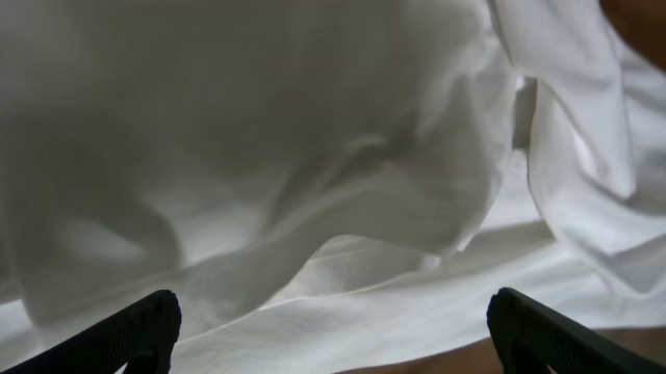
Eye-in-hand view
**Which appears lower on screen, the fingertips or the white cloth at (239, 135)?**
the fingertips

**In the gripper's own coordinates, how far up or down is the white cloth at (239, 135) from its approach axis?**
up: 3.8 centimeters

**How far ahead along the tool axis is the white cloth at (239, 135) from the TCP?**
approx. 4.0 centimeters

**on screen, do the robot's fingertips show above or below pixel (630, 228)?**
below

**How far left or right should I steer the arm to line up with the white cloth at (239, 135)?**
left: 3.2 centimeters

